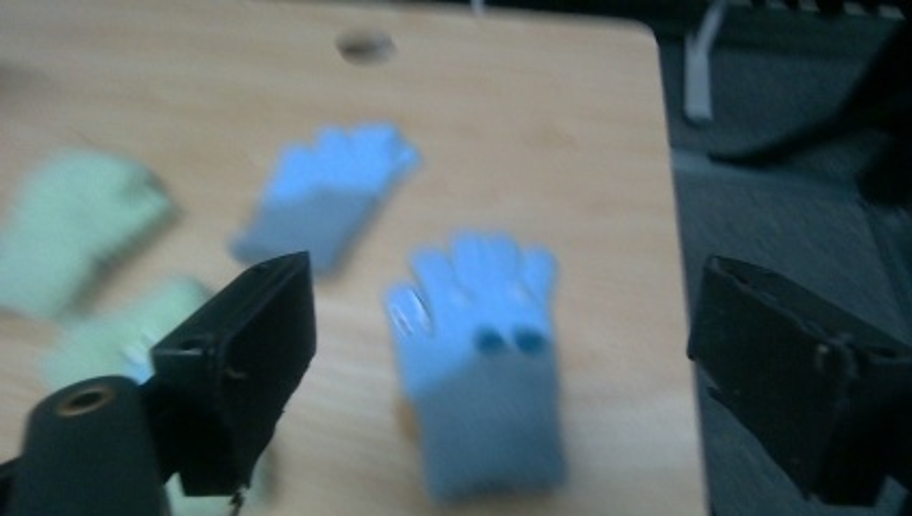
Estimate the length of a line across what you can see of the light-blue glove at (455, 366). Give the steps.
True span: about 7.1 cm
Endpoints: (399, 369), (555, 362)
Span in pixels = sqrt((555 - 399)^2 + (369 - 362)^2) = 156 px
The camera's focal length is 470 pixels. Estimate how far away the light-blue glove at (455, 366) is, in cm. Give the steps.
Depth = focal length * true span / span in pixels = 470 * 7.1 / 156 = 21.4 cm
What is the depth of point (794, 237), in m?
1.070
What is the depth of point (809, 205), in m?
1.136
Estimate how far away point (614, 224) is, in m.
0.279
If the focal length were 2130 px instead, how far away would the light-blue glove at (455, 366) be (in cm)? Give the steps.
Depth = focal length * true span / span in pixels = 2130 * 7.1 / 156 = 96.9 cm
